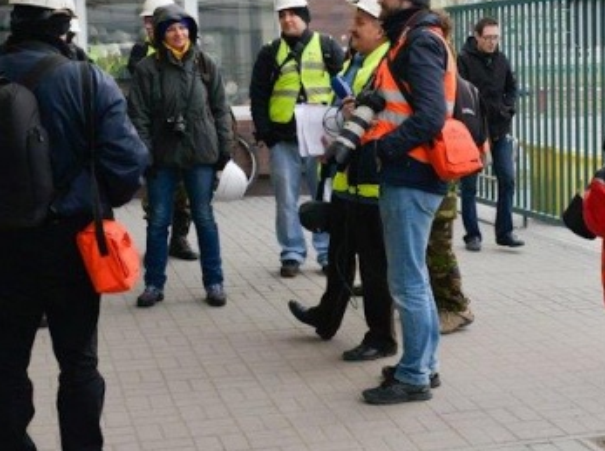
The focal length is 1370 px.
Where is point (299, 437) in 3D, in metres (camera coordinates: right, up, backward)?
(-0.02, -0.94, -6.02)

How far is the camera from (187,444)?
5971 millimetres

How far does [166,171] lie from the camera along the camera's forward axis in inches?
351

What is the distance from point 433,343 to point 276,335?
5.80 feet

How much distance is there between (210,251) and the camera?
9.03 metres

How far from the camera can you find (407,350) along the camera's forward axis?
6.50 m

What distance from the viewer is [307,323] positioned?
7945mm

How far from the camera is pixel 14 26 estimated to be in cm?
527

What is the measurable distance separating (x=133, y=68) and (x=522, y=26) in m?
4.44

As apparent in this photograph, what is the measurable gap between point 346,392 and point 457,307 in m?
1.53

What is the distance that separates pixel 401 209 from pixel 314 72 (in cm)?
347

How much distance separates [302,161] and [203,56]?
1.32 metres

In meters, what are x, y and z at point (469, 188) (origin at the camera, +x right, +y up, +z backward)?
(1.38, 0.30, -11.27)

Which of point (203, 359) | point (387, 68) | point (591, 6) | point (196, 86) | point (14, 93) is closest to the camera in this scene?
point (14, 93)

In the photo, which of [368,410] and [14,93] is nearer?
[14,93]

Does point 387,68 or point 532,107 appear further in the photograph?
point 532,107

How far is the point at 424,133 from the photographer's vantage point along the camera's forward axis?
6.17m

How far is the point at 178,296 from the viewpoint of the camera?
30.7ft

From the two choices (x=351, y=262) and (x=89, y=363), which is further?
(x=351, y=262)

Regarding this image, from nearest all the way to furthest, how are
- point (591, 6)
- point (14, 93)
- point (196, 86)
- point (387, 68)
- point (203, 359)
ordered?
point (14, 93) < point (387, 68) < point (203, 359) < point (196, 86) < point (591, 6)

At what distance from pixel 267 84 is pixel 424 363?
386cm

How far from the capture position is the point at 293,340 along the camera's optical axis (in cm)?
794

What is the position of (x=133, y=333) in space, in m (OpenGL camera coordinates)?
(-1.02, -0.65, -8.25)
